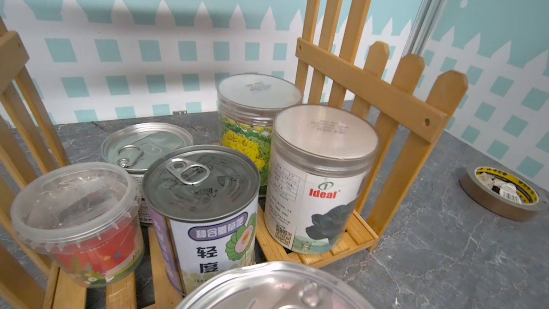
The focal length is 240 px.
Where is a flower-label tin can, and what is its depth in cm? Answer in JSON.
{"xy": [201, 183], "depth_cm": 15.9}
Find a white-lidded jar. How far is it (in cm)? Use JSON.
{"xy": [324, 142], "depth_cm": 17.5}
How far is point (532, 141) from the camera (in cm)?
45.4
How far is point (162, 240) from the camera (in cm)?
15.4
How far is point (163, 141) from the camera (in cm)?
22.7
